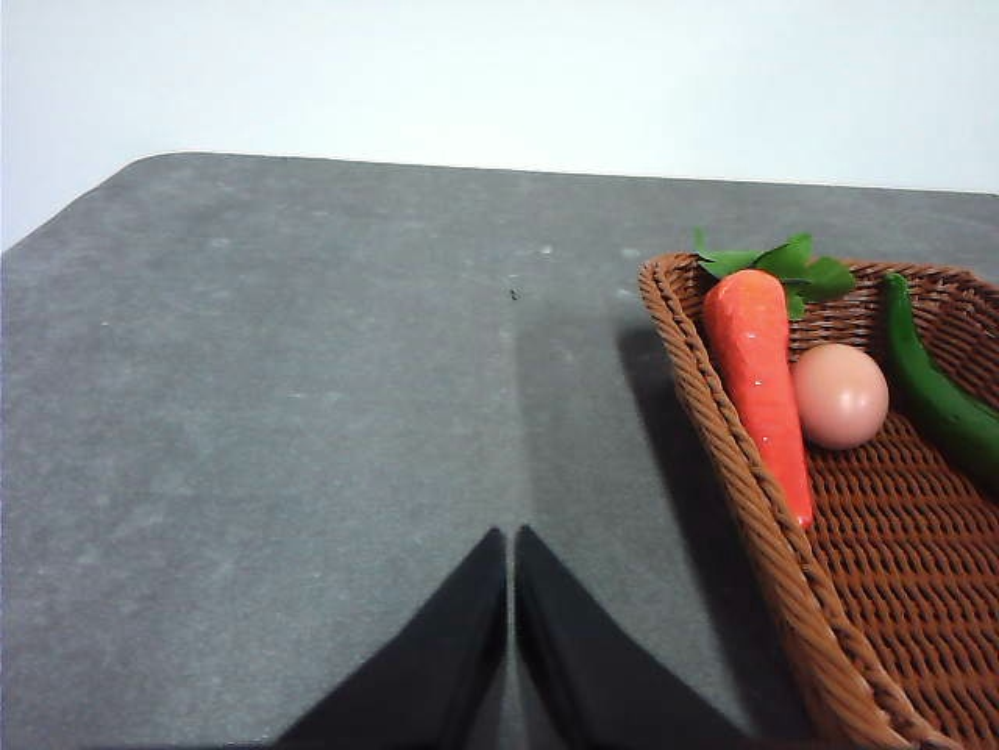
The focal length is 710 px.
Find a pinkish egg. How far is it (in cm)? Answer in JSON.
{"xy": [842, 396], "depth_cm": 31.1}
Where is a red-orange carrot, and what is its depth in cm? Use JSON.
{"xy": [764, 377], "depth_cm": 31.5}
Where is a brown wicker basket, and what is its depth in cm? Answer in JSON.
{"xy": [750, 533], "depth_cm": 21.9}
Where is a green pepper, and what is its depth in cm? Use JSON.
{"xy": [945, 399], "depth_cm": 33.5}
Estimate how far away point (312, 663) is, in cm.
23.6
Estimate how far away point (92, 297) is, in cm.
43.5
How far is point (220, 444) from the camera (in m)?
0.327
